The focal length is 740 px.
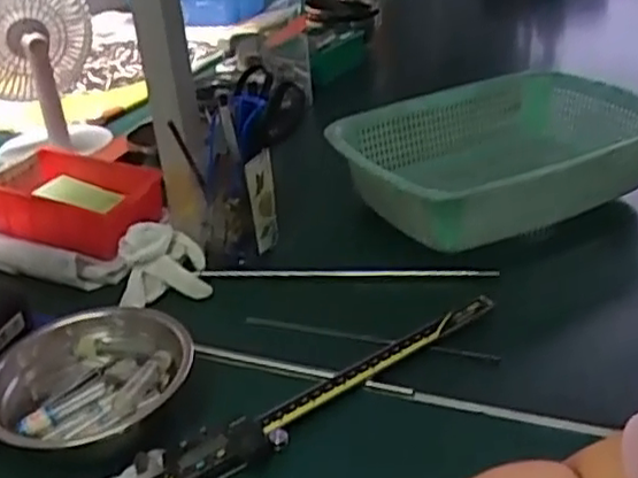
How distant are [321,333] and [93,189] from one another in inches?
11.60

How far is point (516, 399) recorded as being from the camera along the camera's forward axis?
1.565ft

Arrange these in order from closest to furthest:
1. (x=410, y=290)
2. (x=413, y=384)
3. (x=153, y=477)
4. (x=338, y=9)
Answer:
(x=153, y=477) < (x=413, y=384) < (x=410, y=290) < (x=338, y=9)

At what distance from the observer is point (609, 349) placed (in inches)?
21.00

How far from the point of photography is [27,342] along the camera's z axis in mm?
497

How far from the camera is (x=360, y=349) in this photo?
1.735 feet

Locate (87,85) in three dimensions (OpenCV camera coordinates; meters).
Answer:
(-0.316, -0.210, 1.027)

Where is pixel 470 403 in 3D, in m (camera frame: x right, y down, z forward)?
(0.098, 0.107, 0.478)

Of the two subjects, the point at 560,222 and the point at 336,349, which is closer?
the point at 336,349

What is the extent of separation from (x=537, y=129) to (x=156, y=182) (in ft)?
1.253

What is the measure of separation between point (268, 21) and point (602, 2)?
820 millimetres

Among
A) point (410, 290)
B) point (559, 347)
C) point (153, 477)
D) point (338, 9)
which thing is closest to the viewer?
point (153, 477)

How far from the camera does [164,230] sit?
2.093ft

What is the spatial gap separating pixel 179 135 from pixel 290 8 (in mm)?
723

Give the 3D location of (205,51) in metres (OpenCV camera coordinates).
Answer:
(-0.167, -0.275, 1.095)

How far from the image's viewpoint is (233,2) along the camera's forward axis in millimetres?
1210

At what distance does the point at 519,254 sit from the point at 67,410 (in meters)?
0.392

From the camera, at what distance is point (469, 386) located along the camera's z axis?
1.604 feet

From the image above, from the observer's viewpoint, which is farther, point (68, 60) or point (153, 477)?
point (68, 60)

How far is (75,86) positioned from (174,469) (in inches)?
28.06

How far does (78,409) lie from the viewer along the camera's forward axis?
1.545ft

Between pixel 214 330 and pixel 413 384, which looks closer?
pixel 413 384

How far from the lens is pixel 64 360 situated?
0.507m
